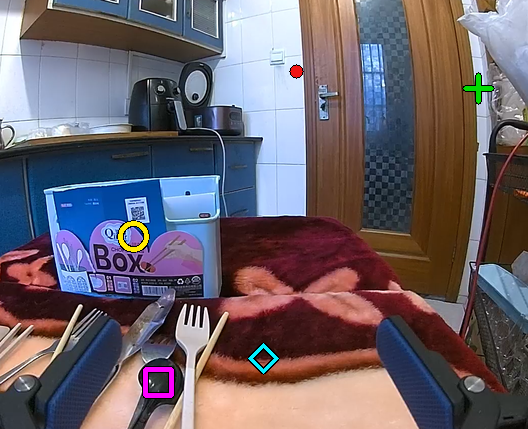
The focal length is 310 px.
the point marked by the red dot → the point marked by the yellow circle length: 149.5cm
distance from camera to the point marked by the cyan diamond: 19.5cm
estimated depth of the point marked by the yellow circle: 26.3cm
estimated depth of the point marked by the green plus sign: 111.1cm
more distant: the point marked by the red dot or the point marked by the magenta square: the point marked by the red dot
